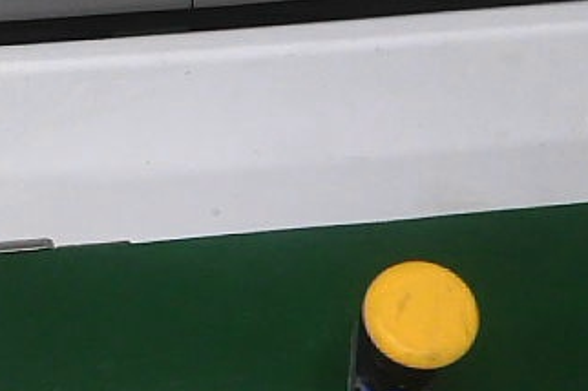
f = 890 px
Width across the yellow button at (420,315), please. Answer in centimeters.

approximately 3.8 cm

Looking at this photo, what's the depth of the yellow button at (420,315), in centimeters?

approximately 30.3 cm

